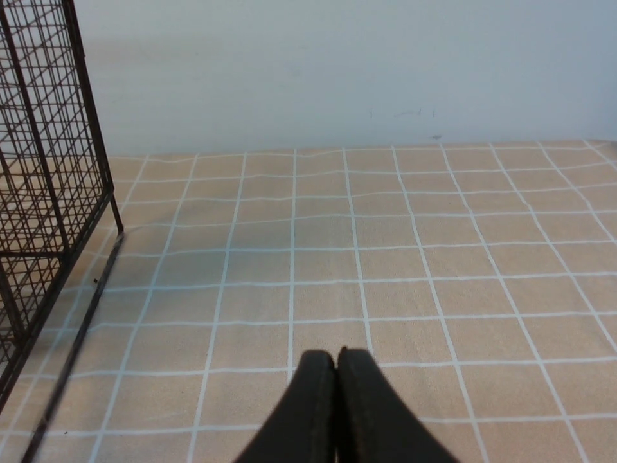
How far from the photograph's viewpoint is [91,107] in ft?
1.320

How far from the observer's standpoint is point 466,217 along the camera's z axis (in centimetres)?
48.6

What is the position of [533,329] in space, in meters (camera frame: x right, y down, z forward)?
(0.143, 0.063, 0.370)

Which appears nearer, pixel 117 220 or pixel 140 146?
pixel 117 220

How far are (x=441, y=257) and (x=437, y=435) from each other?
0.164 metres

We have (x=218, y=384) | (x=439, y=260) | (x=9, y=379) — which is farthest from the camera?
(x=439, y=260)

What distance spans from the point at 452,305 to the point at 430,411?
9.5cm

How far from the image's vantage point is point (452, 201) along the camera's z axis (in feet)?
1.665

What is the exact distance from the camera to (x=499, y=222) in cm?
47.8

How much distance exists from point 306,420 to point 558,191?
490 mm

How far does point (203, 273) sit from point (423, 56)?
0.313m

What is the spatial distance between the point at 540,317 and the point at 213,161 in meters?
0.352

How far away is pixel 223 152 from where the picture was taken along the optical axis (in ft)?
2.052

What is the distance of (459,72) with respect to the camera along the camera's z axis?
1.920 feet

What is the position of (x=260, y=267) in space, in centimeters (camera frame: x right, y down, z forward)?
(-3.6, 2.7, 43.8)

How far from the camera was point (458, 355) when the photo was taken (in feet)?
1.159

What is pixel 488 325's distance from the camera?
1.227 ft

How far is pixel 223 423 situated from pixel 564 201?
35.0cm

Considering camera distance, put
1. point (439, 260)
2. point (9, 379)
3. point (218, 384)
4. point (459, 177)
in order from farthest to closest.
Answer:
point (459, 177)
point (439, 260)
point (218, 384)
point (9, 379)

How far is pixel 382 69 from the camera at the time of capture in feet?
1.907

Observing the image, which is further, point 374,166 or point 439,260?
point 374,166

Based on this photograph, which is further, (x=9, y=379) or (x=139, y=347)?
(x=139, y=347)

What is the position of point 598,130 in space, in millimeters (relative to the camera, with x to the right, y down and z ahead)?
(308, -107, 621)
